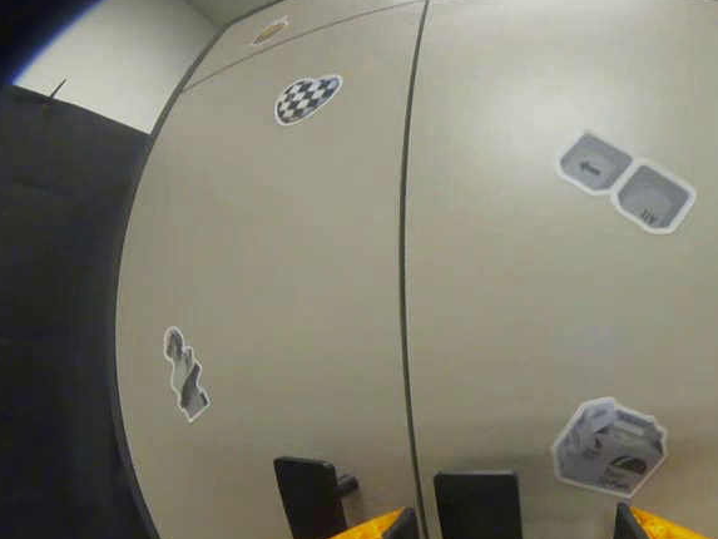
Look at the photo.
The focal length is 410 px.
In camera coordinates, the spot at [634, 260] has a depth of 13.5 cm.
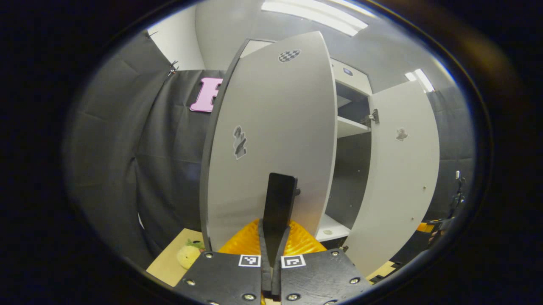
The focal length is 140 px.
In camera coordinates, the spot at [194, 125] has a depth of 74.8 cm.
